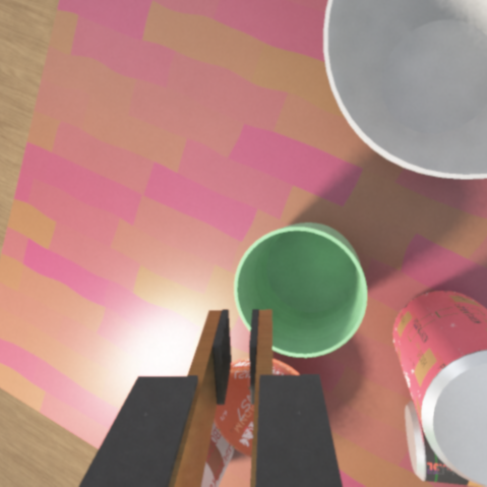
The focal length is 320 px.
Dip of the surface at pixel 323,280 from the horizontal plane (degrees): 0 degrees
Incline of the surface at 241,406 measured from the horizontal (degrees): 57 degrees
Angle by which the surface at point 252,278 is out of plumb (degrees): 1 degree
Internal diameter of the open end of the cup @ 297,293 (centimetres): 8.0 centimeters
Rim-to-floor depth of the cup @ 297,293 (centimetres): 7.3 centimeters
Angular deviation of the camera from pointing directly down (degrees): 19 degrees
